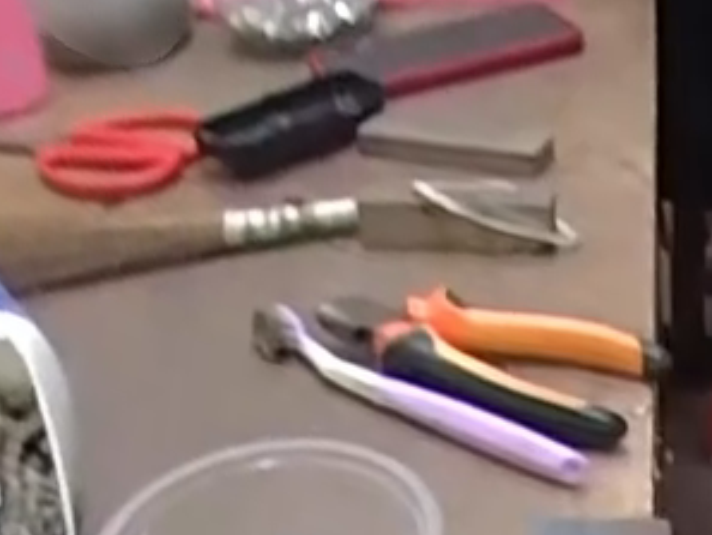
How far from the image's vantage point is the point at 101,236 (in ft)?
2.357

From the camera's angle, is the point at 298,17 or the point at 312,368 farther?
the point at 298,17

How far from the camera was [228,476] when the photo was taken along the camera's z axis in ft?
1.569

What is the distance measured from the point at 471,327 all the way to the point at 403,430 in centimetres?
5.7

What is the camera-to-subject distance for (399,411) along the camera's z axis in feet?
1.881

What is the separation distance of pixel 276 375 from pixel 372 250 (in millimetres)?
103

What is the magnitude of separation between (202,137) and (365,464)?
37.1cm

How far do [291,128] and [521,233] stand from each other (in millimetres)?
179

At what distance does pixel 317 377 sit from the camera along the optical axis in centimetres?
60.9

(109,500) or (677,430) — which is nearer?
(109,500)

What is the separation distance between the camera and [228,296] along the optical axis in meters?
0.695

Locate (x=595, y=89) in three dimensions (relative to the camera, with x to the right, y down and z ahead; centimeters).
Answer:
(13.7, -10.2, 81.1)

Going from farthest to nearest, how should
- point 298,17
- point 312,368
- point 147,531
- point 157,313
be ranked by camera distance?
point 298,17 → point 157,313 → point 312,368 → point 147,531

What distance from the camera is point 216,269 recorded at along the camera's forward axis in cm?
70.7

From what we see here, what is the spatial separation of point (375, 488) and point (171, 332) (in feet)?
0.722

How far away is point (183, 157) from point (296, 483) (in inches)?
15.03

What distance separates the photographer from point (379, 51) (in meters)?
0.988

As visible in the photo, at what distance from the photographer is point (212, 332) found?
26.62 inches

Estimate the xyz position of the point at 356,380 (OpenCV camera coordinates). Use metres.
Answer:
(0.000, 0.047, 0.593)

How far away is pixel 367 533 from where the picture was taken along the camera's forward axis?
1.566ft

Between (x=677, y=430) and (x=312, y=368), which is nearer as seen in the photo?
(x=312, y=368)

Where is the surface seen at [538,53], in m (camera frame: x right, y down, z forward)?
(0.116, -0.136, 0.904)

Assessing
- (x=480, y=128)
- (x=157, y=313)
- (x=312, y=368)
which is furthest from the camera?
(x=480, y=128)
